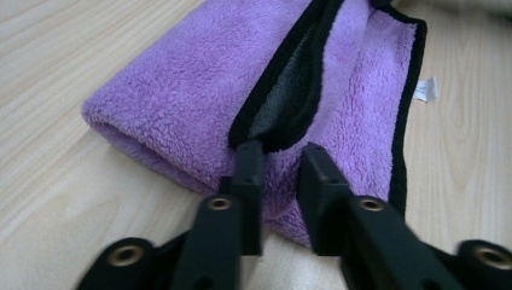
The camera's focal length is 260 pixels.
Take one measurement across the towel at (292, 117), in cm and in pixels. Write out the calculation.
Physical size: about 17.3 cm
Opposite edges: (95, 93), (403, 131)
Size in pixels = sqrt((403 - 95)^2 + (131 - 93)^2) = 310 px
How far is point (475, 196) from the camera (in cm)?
15.8
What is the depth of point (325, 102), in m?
0.125
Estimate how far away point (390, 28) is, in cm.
21.2
